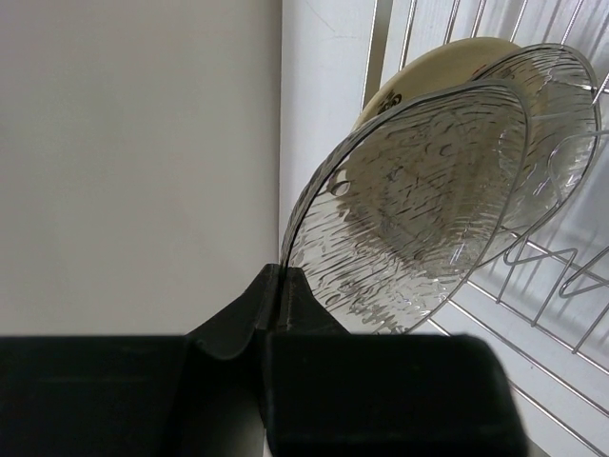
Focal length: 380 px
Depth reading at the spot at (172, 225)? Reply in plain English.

Somewhere near 0.512 metres.

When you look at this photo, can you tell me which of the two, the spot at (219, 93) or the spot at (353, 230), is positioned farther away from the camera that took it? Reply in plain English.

That would be the spot at (219, 93).

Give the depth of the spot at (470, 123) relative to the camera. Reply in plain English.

Its depth is about 0.165 metres.

